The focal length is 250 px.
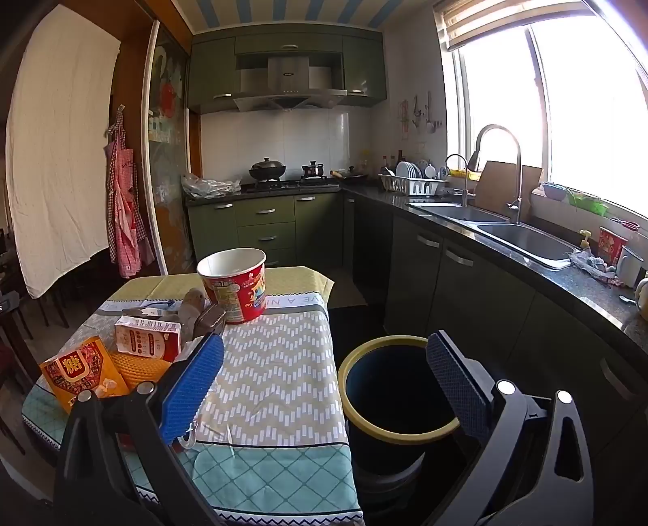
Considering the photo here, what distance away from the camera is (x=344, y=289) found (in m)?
1.98

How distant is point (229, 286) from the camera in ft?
1.28

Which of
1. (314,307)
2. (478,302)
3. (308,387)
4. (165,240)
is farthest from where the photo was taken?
(165,240)

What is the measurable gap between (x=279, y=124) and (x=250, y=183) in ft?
2.11

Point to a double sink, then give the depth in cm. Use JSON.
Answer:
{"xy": [522, 237], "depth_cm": 77.6}

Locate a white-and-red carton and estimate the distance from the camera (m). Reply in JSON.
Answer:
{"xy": [148, 337], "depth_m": 0.303}

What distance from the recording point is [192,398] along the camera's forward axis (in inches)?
2.89

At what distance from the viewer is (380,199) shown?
130.7 centimetres

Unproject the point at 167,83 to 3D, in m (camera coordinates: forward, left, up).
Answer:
(1.155, 1.104, 1.313)

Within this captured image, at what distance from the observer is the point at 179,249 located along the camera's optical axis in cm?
163.7

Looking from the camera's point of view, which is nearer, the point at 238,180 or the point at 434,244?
the point at 434,244

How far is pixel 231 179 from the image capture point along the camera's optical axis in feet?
7.22

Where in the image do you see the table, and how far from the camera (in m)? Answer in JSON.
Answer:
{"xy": [279, 364], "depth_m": 0.341}

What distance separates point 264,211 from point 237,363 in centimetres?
168.6

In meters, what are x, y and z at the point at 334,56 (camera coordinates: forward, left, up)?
(1.658, -0.114, 1.907)

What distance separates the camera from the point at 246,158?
7.079 ft

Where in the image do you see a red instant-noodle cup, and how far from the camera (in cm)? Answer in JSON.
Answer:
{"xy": [233, 283], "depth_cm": 39.1}

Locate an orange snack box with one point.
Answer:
(83, 372)

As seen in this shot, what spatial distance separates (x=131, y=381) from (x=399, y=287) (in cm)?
112.7

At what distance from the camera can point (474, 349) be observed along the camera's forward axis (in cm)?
64.0

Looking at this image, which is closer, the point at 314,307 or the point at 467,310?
the point at 314,307

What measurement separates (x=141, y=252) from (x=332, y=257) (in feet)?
4.97
